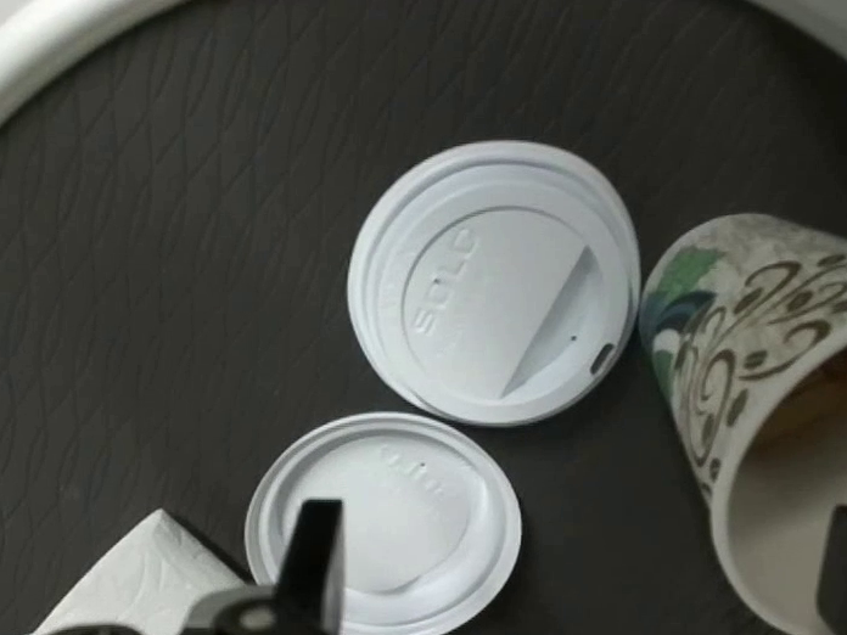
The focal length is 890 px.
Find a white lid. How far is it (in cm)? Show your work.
Pixel: (432, 515)
Edge pixels: (283, 454), (491, 599)
Size in pixels = sqrt((491 - 283)^2 + (599 - 454)^2) = 254 px
Actual size ≈ 9.3 cm
Depth = focal length * actual size / size in pixels = 890 * 9.3 / 254 = 32.6 cm
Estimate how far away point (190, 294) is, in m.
0.28
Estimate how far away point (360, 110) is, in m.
0.26
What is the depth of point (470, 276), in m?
0.27
